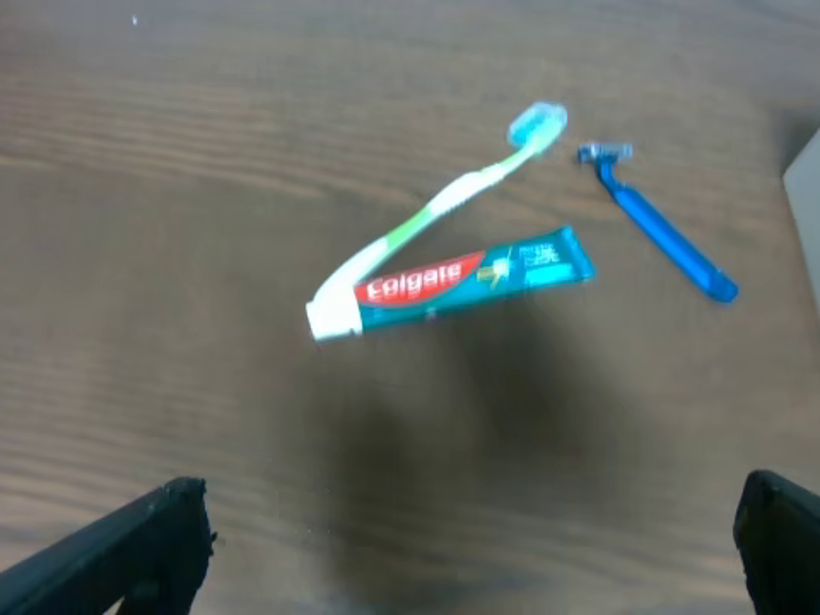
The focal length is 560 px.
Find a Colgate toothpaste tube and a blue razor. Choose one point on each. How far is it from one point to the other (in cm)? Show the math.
Colgate toothpaste tube: at (544, 262), depth ~ 28.6 cm
Blue razor: at (600, 154), depth ~ 31.7 cm
Difference in the image plane ~ 7.4 cm
Depth difference = 31.7 - 28.6 = 3.1 cm
Straight-line distance = sqrt(difference in the image plane**2 + depth difference**2) = sqrt(7.4**2 + 3.1**2) = 8.0 cm
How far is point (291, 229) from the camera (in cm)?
30.2
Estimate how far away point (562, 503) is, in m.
0.24
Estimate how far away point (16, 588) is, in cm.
6.2
